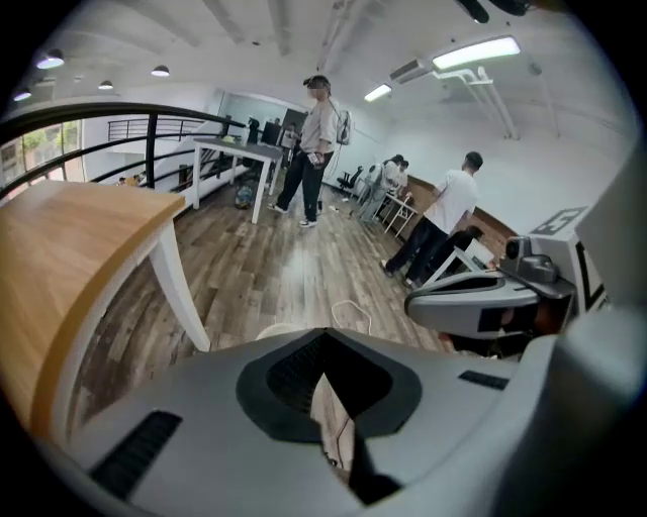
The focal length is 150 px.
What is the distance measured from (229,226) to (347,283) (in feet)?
4.29

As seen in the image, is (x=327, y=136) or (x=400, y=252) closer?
(x=327, y=136)

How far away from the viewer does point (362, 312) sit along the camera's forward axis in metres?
1.20

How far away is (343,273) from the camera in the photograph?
153.1cm

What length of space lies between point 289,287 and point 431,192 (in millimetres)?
3404

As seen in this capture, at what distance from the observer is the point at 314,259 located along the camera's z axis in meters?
1.53

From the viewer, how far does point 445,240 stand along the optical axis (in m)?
1.48

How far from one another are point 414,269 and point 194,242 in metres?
2.38

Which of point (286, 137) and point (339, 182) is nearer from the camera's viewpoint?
point (286, 137)

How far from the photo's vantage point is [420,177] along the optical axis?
294.7 centimetres

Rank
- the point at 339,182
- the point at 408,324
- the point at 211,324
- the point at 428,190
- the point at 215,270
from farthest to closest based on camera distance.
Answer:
the point at 339,182 → the point at 428,190 → the point at 408,324 → the point at 215,270 → the point at 211,324

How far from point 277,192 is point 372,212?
82.45 inches

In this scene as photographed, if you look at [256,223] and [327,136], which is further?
[256,223]

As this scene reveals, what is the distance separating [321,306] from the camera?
110.2cm

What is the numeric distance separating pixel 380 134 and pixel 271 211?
15.574 feet

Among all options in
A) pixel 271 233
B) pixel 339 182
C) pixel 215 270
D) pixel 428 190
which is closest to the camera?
pixel 215 270

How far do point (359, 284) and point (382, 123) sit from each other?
5370 millimetres

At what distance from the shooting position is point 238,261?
3.642ft

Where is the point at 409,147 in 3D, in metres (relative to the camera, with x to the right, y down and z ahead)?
(2.336, -2.888, 3.256)

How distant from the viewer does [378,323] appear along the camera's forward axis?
116.1cm

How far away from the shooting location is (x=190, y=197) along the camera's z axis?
133.6 centimetres

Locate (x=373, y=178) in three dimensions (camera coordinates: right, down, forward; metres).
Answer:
(1.047, -1.597, 2.871)

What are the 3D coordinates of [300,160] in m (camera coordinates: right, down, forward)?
(-0.271, -1.158, 1.663)
